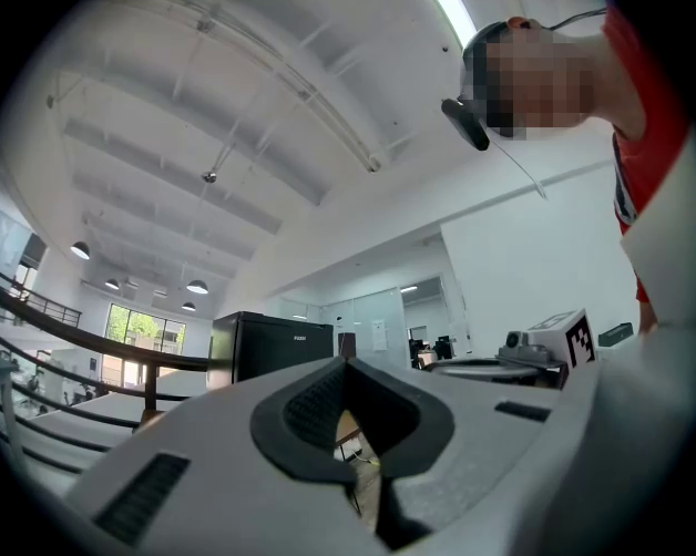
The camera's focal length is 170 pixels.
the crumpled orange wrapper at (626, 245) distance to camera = No crumpled orange wrapper in view.
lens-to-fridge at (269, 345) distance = 1.6 feet.
